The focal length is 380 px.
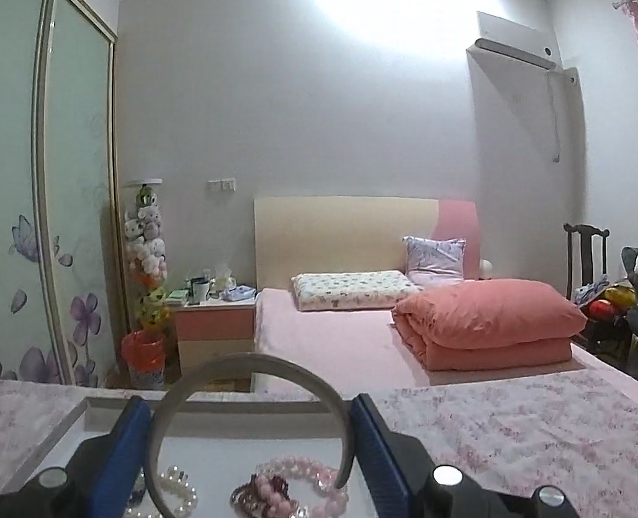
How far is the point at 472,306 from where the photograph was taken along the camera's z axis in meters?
1.29

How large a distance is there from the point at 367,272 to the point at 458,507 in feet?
7.71

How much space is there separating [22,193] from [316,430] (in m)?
1.52

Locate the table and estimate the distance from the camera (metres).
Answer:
(532, 461), 0.320 metres

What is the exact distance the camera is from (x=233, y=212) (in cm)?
232.8

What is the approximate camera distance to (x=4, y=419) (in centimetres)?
33.6

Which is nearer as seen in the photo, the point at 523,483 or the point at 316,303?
the point at 523,483

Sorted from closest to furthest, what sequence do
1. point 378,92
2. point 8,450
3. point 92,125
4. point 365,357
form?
point 8,450
point 365,357
point 92,125
point 378,92

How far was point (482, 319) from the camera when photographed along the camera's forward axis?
48.61 inches

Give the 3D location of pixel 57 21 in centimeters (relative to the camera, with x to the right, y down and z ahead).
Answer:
(-120.2, -126.8, 129.8)

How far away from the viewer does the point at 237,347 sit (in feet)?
6.74

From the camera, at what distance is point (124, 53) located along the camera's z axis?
2100 millimetres

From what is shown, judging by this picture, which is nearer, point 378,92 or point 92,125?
point 92,125

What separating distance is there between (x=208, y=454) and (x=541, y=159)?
10.288 feet

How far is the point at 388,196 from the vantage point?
2.45 meters

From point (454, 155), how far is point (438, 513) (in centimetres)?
271.4

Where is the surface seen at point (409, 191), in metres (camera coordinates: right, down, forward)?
(0.609, -0.453, 2.467)

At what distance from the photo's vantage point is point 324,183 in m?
2.39
